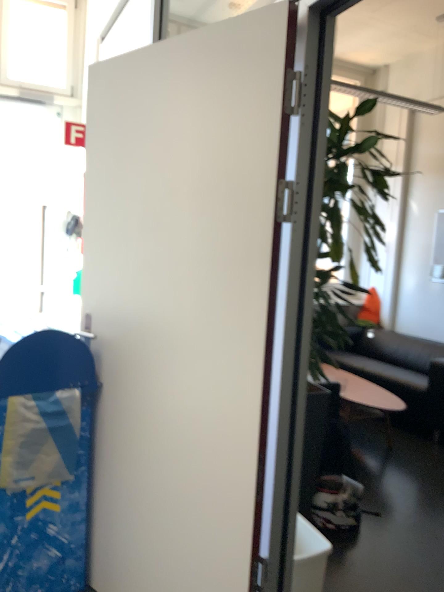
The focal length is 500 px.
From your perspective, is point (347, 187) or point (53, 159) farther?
point (53, 159)

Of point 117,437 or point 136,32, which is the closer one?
point 117,437

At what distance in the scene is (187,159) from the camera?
1.62 meters

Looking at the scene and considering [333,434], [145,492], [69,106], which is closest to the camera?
[145,492]

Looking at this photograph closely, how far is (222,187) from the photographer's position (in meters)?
1.53

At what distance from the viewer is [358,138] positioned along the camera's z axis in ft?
7.70

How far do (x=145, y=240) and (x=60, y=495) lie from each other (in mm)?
1014

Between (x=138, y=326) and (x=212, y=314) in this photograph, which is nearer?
(x=212, y=314)

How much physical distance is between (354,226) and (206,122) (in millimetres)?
1029

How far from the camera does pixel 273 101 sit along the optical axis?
1.40m

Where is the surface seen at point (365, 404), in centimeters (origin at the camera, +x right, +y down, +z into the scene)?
(104, 80, 364)

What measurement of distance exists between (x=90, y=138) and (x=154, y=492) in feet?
4.46

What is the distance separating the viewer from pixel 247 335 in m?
1.48

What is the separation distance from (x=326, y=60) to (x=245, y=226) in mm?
528

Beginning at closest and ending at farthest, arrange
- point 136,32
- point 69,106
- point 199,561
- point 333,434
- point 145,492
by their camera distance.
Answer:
1. point 199,561
2. point 145,492
3. point 333,434
4. point 136,32
5. point 69,106

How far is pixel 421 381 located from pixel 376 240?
75.6 inches

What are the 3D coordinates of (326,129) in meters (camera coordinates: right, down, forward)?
(0.43, -0.69, 2.11)

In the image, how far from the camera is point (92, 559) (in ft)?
6.59

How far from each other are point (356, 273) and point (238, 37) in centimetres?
127

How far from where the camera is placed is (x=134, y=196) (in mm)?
1797

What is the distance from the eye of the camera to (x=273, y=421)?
59.4 inches

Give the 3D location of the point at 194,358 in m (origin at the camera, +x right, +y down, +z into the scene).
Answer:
(-0.09, 0.21, 1.62)

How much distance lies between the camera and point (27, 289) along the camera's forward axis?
14.8ft
